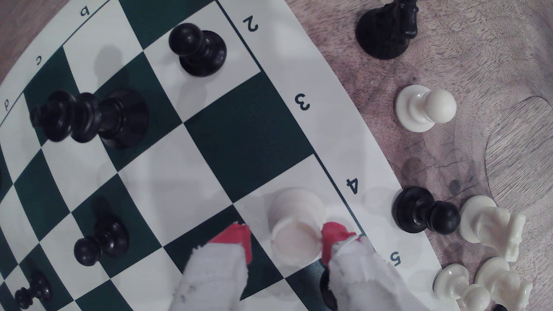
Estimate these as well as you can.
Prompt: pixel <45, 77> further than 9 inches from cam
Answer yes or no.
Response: No.

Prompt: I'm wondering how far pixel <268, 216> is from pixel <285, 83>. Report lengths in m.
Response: 0.052 metres.

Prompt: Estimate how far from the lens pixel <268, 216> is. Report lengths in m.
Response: 0.137 metres.

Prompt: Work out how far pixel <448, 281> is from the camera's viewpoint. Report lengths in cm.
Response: 13.1 centimetres.

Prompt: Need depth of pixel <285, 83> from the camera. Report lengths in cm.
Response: 13.4 centimetres.

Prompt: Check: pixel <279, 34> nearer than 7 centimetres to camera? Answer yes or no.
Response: No.

